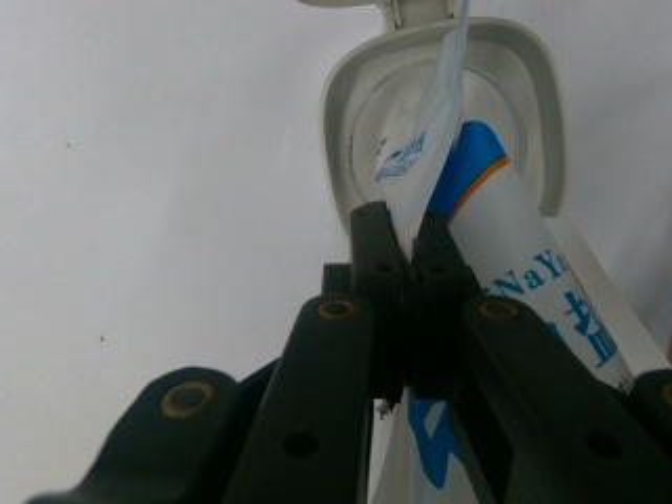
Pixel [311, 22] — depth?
approximately 23.0 centimetres
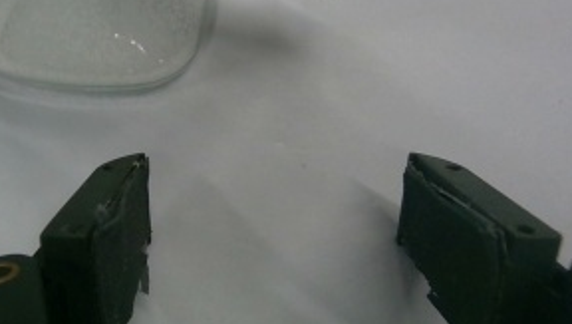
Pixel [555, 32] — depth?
approximately 15.5 centimetres
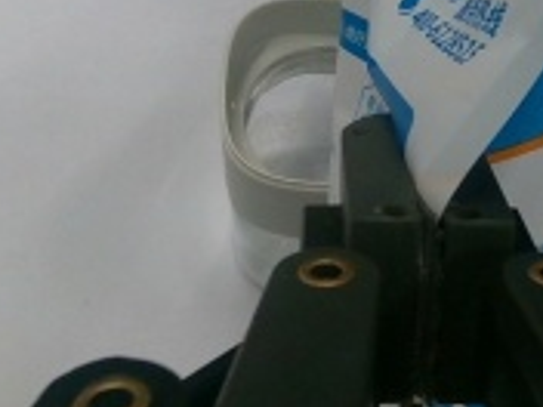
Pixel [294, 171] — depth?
approximately 31.8 centimetres
